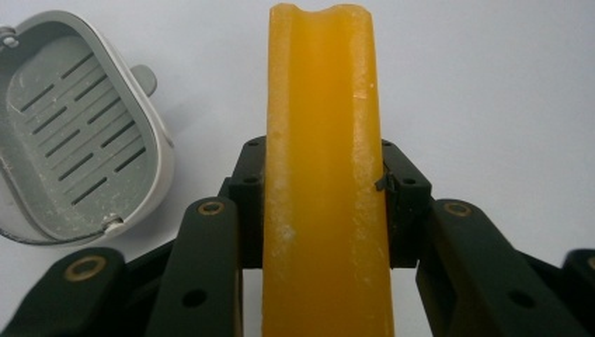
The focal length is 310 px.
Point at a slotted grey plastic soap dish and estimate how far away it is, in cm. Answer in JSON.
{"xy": [87, 152], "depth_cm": 16.6}
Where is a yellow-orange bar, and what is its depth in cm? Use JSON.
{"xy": [324, 267], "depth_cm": 7.5}
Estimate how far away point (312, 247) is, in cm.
7.6
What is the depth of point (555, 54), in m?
0.240
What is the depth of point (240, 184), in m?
0.081
